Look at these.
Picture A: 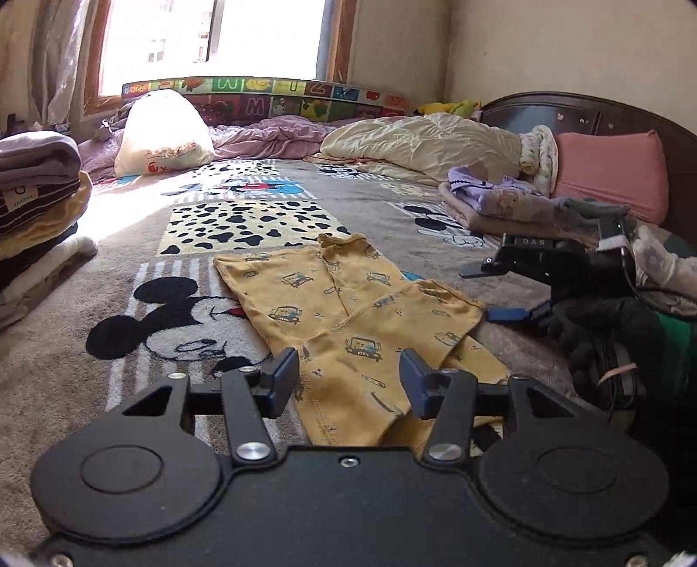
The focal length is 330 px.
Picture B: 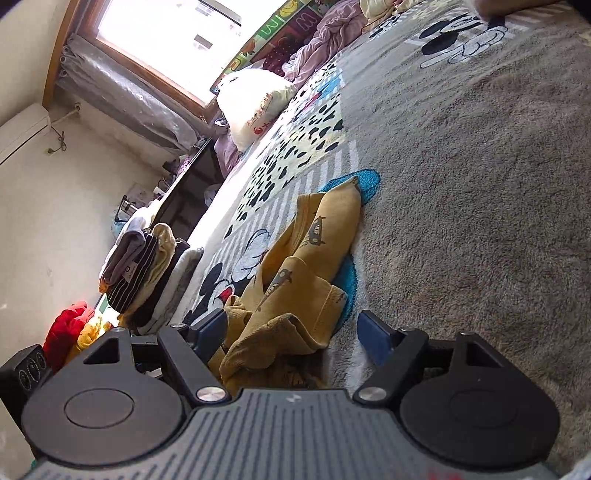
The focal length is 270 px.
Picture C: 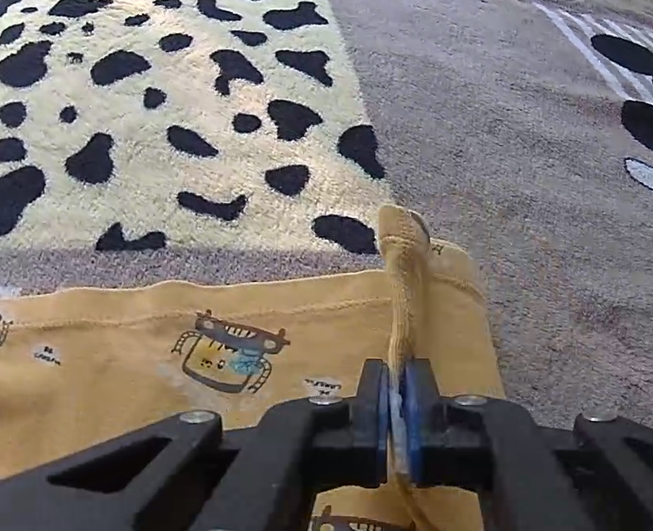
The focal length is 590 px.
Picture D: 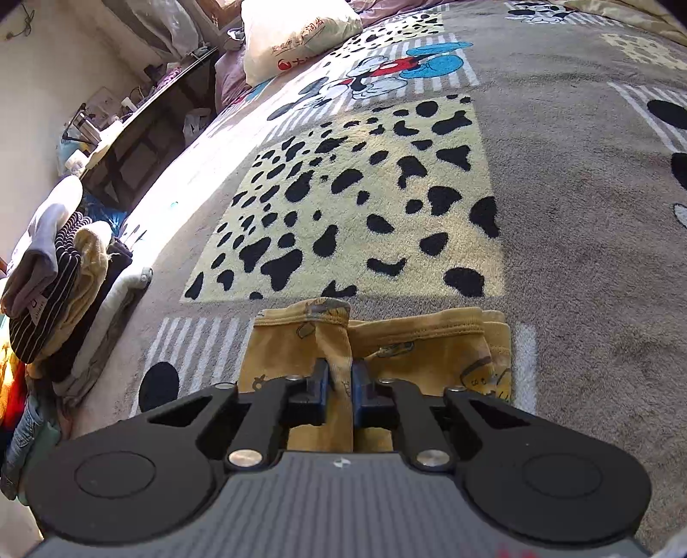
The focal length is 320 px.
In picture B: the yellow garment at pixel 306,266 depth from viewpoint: 18 cm.
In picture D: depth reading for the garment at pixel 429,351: 15 cm.
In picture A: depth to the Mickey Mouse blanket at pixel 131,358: 22 cm.
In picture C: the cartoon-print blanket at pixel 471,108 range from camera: 30 cm.
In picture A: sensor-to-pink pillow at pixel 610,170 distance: 87 cm.
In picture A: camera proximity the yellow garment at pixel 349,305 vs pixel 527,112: The yellow garment at pixel 349,305.
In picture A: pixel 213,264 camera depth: 39 cm.
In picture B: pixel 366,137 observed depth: 29 cm.
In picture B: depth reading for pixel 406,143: 21 cm.
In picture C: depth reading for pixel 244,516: 7 cm.
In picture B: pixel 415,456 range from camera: 4 cm.
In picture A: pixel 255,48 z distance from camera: 147 cm.
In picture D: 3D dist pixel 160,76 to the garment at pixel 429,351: 207 cm.
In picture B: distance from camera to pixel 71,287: 138 cm.
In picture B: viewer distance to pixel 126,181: 198 cm.
